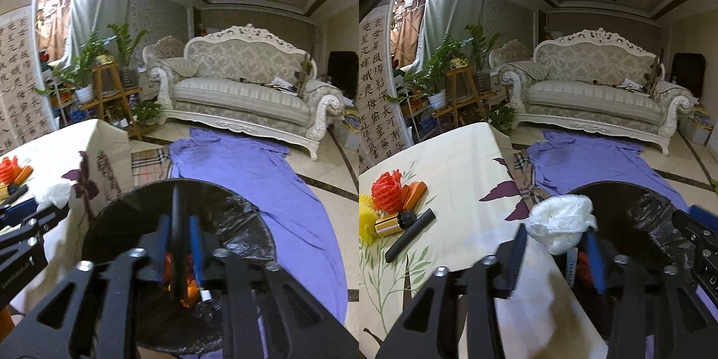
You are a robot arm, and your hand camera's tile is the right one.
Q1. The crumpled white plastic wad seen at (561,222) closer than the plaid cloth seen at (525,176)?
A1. yes

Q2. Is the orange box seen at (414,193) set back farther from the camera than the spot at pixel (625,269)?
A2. yes

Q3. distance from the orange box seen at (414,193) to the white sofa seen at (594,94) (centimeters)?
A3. approx. 147.5cm

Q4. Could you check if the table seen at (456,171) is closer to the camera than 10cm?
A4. no

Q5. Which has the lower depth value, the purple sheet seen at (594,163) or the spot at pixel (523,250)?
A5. the spot at pixel (523,250)

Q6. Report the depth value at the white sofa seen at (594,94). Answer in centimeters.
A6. approx. 127.8cm

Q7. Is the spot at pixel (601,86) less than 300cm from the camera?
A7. yes

